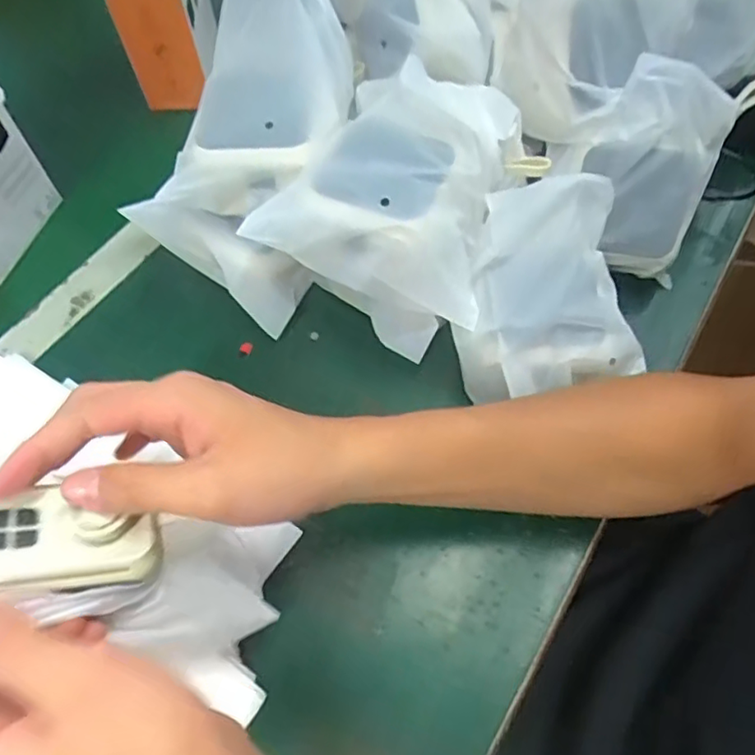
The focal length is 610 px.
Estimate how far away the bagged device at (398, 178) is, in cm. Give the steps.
Edge pixels: (242, 224), (477, 315)
Physical span: about 16.6 cm
Span in pixels = sqrt((477 - 242)^2 + (315 - 224)^2) = 252 px
Distance from the camera = focal length * physical span / span in pixels = 610 * 16.6 / 252 = 40.2 cm
